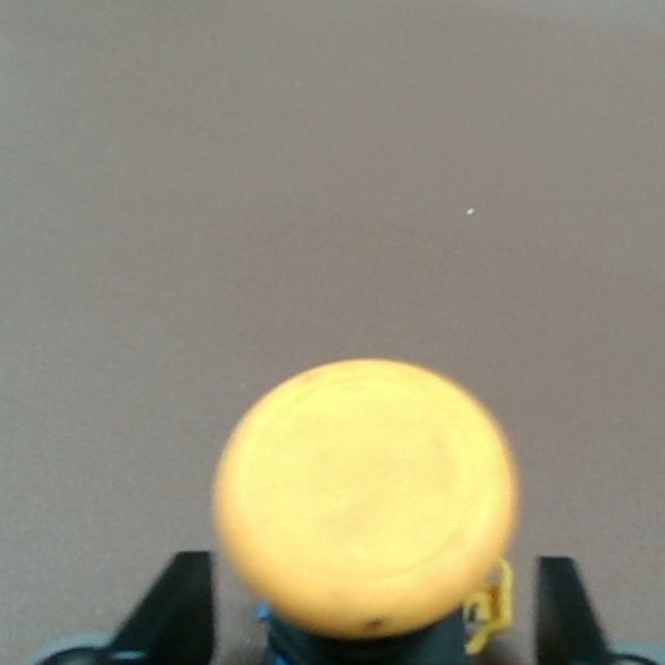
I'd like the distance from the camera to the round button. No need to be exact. 5 inches
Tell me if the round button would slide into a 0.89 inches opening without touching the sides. no
